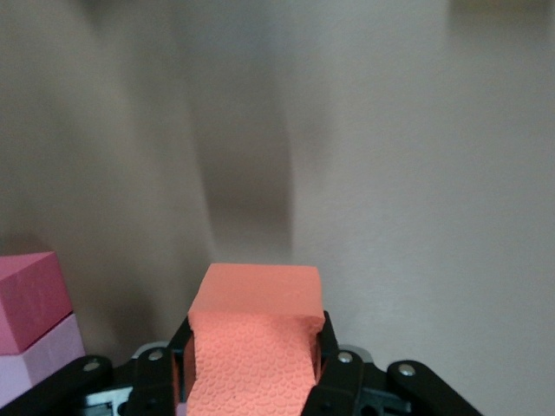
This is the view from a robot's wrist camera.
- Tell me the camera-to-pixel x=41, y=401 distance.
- Approximately 91 mm.
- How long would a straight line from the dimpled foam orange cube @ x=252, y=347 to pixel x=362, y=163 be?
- Approximately 164 mm.
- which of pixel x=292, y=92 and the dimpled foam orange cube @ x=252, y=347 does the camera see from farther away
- Pixel x=292, y=92.
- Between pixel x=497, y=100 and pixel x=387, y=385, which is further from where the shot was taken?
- Pixel x=497, y=100.
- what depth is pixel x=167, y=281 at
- Approximately 293 mm.
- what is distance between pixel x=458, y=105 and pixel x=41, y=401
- Approximately 269 mm.
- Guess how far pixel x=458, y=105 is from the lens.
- Approximately 234 mm.
